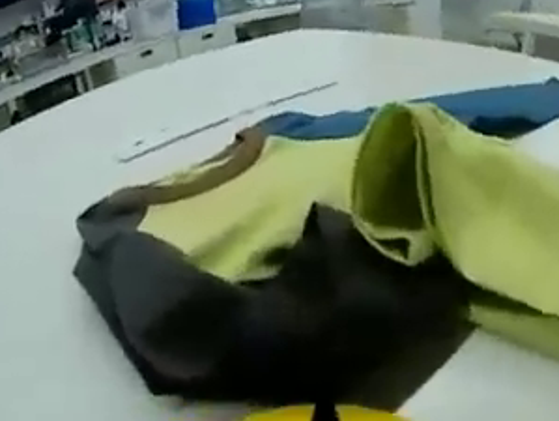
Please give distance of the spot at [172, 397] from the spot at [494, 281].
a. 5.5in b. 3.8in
a
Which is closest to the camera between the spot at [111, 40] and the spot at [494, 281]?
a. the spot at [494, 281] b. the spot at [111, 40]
a
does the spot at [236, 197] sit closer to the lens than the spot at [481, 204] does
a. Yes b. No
b
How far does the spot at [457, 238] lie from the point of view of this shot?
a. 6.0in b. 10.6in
a
